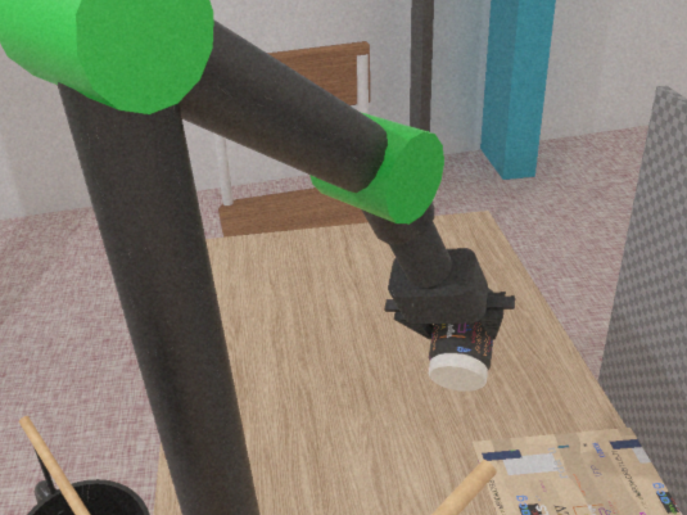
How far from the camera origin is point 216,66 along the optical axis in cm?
37.8

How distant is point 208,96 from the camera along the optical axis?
38.6cm

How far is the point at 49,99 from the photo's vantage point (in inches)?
104.30

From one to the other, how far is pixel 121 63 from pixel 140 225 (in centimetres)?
9.5

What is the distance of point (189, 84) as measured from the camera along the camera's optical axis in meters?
0.349

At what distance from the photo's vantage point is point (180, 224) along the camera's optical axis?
1.288 ft

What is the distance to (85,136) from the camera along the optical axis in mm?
354

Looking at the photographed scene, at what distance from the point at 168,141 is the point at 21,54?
0.081m

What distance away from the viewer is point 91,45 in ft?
0.995

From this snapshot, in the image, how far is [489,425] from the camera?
98.9 cm

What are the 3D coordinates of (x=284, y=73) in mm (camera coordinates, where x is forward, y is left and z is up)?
(435, 36, 111)

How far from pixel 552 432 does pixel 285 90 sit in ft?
2.320

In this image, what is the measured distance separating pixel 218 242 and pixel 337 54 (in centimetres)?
66.4

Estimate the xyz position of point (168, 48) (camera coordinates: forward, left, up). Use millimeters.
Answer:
(333, 82, 98)

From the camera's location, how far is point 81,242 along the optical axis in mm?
2687

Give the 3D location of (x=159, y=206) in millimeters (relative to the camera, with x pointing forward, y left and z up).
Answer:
(379, 97, 27)
